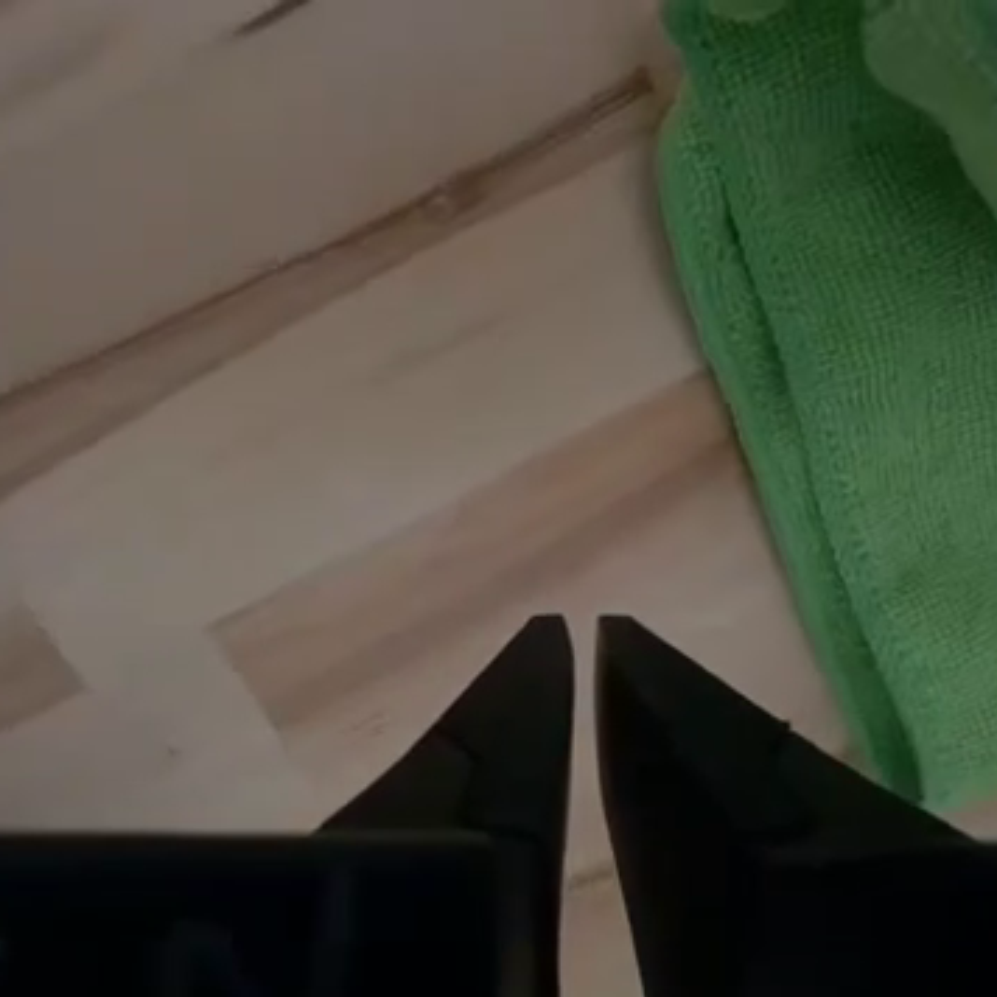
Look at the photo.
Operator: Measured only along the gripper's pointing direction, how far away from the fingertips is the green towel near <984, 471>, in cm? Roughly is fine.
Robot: The green towel near <984, 471>: 8 cm.
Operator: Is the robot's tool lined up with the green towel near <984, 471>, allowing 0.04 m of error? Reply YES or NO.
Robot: NO
